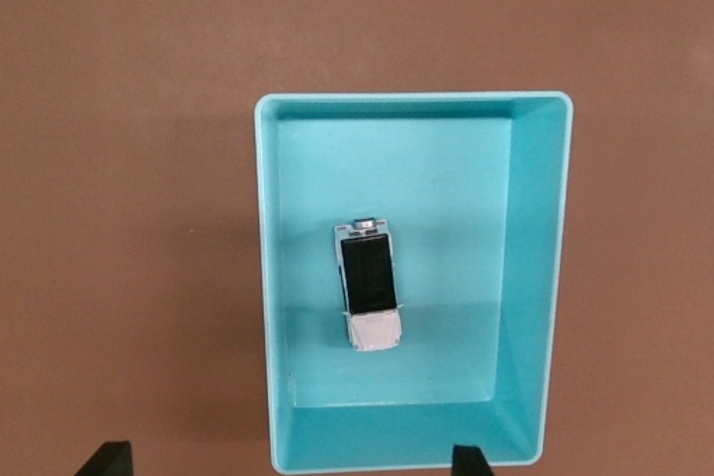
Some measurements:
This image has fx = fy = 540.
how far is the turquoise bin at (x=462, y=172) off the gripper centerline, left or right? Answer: 13.7 cm right
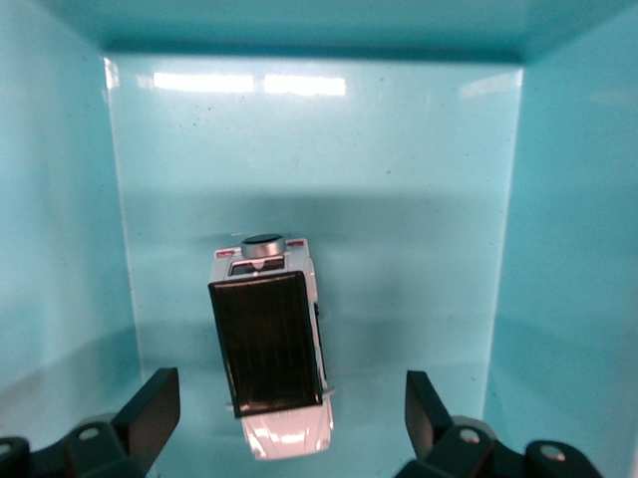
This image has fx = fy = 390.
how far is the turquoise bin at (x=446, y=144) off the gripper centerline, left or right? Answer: 8.1 cm right
